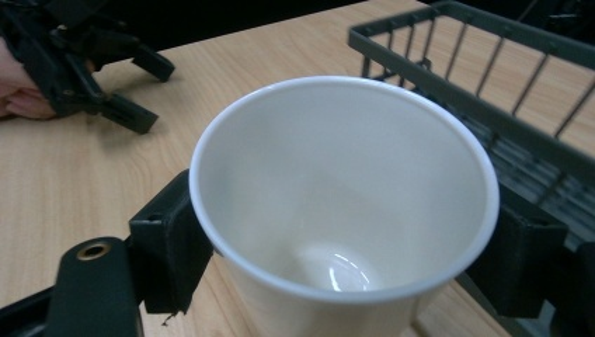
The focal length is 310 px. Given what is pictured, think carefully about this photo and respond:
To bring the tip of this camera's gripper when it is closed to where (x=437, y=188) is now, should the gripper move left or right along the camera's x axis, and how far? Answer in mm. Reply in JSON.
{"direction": "right", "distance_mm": 31}

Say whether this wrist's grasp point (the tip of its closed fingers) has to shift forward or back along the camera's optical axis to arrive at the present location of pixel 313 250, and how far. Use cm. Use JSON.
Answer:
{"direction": "forward", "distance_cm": 2.6}

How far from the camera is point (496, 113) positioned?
0.394 feet

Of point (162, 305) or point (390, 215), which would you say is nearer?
point (162, 305)

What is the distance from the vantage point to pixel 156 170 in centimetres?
24.7

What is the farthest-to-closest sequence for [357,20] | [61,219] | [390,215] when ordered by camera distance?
[357,20] > [61,219] > [390,215]

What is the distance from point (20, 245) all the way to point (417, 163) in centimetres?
25.1

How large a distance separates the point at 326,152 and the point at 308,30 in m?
0.39

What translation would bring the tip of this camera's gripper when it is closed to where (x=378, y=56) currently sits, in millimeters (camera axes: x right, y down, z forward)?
(35, -66, 51)

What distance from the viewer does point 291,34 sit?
0.43 meters

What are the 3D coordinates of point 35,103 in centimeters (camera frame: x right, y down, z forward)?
(-24.1, -6.0, 28.0)

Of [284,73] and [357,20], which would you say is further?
[357,20]

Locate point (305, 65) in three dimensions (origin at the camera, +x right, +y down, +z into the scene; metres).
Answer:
(0.010, -0.123, 0.366)

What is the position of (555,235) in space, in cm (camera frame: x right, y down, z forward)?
(5.4, 1.4, 6.3)

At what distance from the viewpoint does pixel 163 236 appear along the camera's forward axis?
65 mm

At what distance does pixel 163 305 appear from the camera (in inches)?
2.78

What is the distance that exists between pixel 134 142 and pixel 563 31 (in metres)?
1.87

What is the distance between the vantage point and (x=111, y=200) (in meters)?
0.23

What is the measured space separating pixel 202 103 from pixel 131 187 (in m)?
0.12

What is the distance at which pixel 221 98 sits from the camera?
0.32m

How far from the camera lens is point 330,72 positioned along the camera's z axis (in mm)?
352

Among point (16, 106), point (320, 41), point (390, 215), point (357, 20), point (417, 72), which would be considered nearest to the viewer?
point (390, 215)

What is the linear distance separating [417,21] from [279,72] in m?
0.18

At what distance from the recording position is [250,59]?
0.38 meters

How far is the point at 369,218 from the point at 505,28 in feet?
0.53

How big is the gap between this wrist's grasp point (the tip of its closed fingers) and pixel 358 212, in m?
0.02
